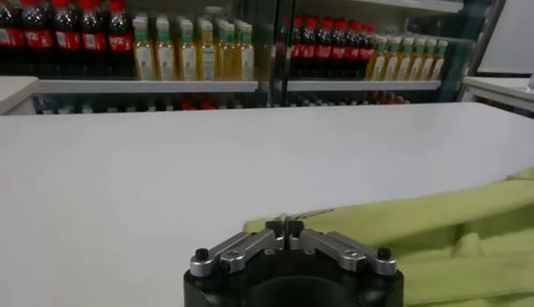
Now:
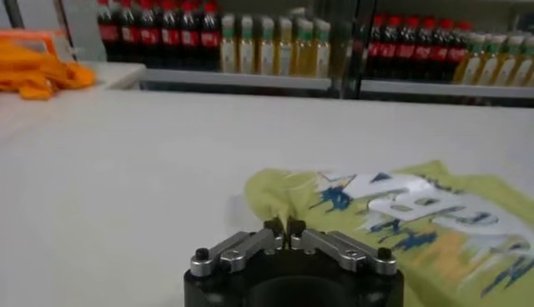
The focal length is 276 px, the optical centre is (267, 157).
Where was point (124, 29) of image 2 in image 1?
[1, 31]
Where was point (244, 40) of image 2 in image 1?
[161, 43]
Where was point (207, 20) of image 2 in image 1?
[114, 21]
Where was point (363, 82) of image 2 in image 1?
[289, 82]
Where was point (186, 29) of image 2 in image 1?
[88, 31]
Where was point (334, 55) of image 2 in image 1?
[258, 57]
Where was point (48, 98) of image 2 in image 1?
out of view
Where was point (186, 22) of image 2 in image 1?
[87, 22]
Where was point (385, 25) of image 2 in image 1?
[304, 27]
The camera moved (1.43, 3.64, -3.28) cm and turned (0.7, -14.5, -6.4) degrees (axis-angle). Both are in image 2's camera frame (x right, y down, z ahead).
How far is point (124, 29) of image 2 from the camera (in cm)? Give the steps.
Same point in image 1: (1, 31)
Lens distortion: small
Corrected for the turn = (1, 31) rotated by (-0.7, 14.5, 6.4) degrees = (124, 35)
Disparity in y = 35 - 29 = 6 px, too small to triangulate
Estimated depth ~ 95.3 cm
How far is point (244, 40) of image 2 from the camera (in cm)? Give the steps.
Same point in image 1: (161, 43)
Lens distortion: small
Corrected for the turn = (161, 43) rotated by (-0.7, 14.5, 6.4) degrees = (248, 46)
Disparity in y = 46 - 40 = 6 px, too small to triangulate
Estimated depth ~ 100.5 cm
